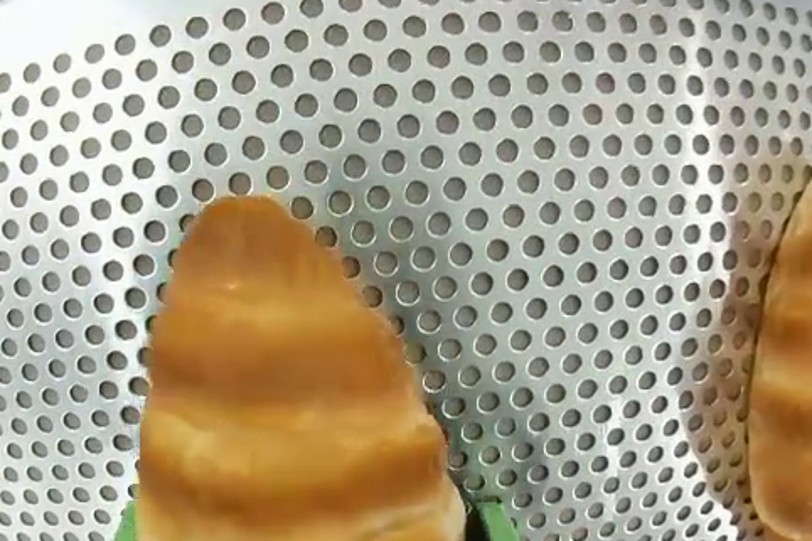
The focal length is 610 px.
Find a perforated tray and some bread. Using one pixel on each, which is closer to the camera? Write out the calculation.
Perforated tray: pixel (553, 142), depth ≈ 11.9 cm
Bread: pixel (302, 509), depth ≈ 9.8 cm
Depths: 9.8 < 11.9
Answer: bread
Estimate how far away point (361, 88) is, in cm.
11.8
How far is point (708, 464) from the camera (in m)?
0.14
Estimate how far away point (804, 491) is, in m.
0.11
